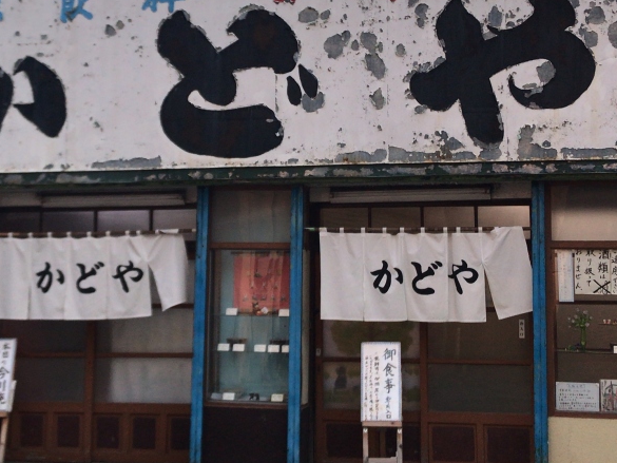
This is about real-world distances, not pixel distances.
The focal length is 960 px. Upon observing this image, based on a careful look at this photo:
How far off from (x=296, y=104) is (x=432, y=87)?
1.56 m

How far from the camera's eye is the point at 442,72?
35.0 feet

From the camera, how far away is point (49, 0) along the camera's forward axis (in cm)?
1170

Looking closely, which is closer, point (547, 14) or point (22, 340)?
point (547, 14)

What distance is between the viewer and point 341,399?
459 inches

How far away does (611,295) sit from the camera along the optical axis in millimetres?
10612

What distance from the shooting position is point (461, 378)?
11.4 metres

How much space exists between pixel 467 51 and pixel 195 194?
3.69m

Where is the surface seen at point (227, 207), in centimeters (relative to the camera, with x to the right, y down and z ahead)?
(-98, -30, 1155)

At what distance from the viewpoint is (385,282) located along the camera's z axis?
10918 millimetres

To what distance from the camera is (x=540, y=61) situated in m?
10.5

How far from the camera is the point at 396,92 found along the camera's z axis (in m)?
10.8

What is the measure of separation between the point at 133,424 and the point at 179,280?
2013 millimetres

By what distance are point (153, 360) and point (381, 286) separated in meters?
3.12

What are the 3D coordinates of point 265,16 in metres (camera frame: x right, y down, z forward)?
(-0.51, -2.53, 11.13)

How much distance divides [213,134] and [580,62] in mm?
4199

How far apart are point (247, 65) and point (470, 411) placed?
4.78 m

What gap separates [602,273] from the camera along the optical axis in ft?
34.8

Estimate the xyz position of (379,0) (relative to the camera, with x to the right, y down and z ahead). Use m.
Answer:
(0.81, -2.65, 10.87)
